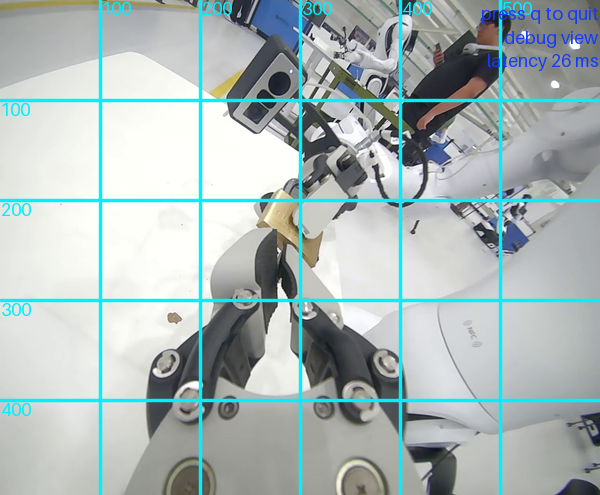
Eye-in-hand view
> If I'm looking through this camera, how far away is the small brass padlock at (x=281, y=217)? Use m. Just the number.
0.13
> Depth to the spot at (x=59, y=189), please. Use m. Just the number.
0.24
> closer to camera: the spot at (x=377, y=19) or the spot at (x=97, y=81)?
spot at (x=97, y=81)
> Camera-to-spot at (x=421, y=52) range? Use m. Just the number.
4.26
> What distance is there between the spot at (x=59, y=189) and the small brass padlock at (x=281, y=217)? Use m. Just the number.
0.28
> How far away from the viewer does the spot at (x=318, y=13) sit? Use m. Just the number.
3.28
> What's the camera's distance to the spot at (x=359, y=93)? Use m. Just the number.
1.45
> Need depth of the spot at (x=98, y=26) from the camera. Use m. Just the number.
1.73
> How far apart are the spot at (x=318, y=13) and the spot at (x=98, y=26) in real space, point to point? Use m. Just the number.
3.20
